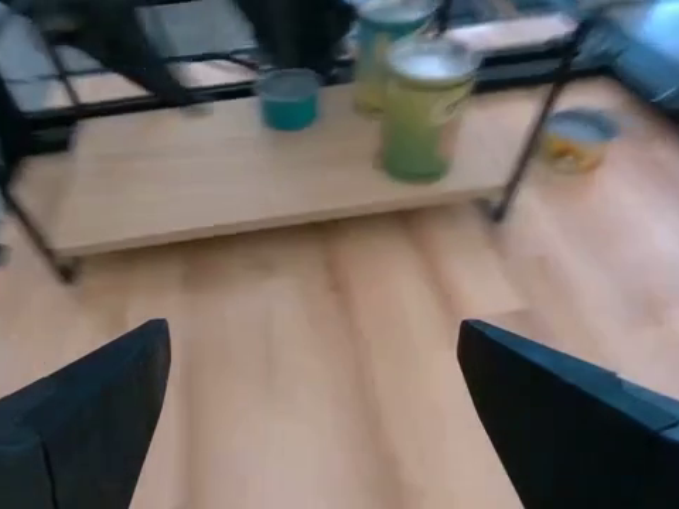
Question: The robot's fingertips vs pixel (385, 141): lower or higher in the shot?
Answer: Lower.

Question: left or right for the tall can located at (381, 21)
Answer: Right.

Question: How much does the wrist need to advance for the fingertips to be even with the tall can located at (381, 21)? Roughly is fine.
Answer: 0.35 metres.

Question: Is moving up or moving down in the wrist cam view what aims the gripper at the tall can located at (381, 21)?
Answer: Up.

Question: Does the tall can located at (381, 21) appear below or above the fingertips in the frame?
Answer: Above.

